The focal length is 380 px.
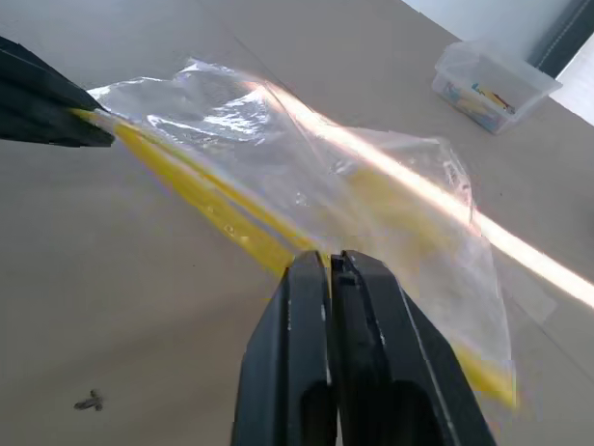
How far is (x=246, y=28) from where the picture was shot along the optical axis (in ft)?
1.274

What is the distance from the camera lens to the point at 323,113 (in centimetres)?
32.0

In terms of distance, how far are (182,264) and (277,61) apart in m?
0.254

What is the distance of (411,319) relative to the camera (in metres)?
0.068

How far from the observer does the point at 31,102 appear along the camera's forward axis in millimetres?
137

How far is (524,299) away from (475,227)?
0.186 ft

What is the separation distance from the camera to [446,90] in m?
0.410

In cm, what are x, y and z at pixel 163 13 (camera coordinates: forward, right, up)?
(35.4, -12.7, 19.8)

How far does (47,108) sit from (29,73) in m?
0.013

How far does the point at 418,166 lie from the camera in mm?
286

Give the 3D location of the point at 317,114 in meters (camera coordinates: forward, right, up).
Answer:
(0.315, 0.017, 0.090)

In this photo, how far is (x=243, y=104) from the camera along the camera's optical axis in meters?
0.273

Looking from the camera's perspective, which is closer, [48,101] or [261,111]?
[48,101]

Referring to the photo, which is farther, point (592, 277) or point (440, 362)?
point (592, 277)

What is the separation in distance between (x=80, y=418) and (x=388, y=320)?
118 mm

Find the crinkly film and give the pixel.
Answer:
(373, 182)

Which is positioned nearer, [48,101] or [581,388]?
[48,101]

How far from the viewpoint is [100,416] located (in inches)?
5.02
